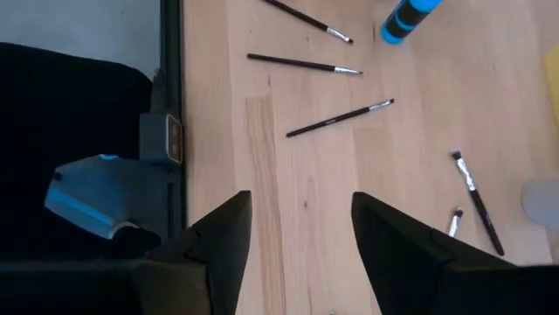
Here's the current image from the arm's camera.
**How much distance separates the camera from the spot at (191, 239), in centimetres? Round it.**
7 cm or so.

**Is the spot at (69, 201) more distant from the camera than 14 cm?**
yes

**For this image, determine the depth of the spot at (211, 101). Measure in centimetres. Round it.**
It's 32 cm away.

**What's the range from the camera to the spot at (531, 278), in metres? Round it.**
0.04 m, roughly.

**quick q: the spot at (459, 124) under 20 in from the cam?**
yes

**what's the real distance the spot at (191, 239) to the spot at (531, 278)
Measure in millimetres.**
Around 62 mm.

